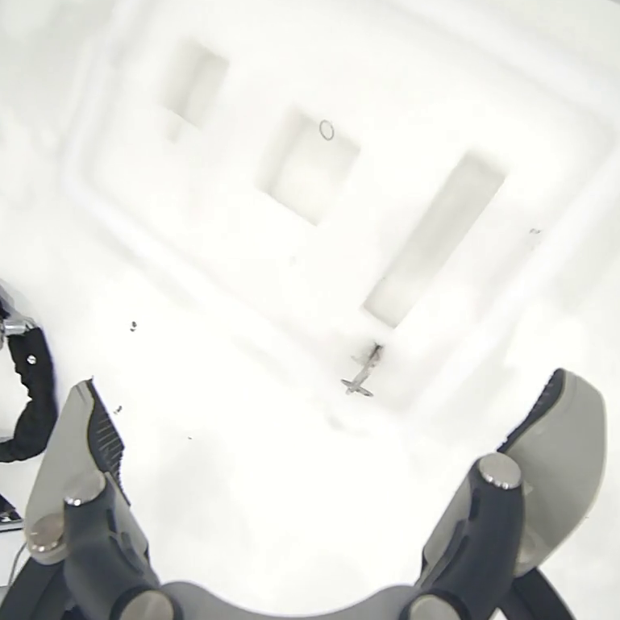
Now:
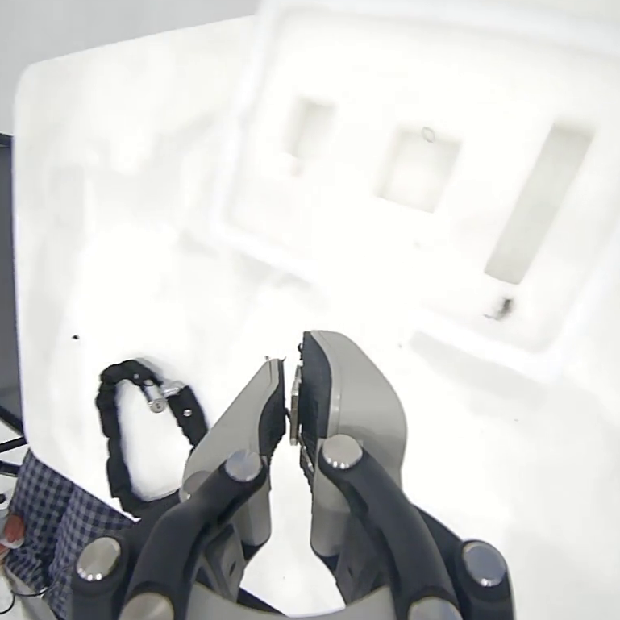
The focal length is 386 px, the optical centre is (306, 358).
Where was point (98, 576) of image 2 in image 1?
on the gripper
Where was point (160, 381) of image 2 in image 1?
[5, 312]
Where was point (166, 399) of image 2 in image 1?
[6, 338]
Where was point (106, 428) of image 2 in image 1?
out of view
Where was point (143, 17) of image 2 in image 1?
out of view
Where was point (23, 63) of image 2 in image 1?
out of view
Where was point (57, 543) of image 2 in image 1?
out of view
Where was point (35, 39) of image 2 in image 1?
out of view
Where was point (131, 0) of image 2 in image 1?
out of view
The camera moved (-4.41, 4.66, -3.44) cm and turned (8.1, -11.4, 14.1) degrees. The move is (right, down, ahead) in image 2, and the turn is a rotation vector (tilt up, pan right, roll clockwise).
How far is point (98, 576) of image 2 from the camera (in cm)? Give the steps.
Match in image 1: it moves with the camera, so can't triangulate
Depth by eye ≈ 6.7 cm
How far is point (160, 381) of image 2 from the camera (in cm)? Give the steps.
Match in image 1: (5, 312)
Lens distortion: too large to triangulate
Depth by eye ≈ 45.9 cm
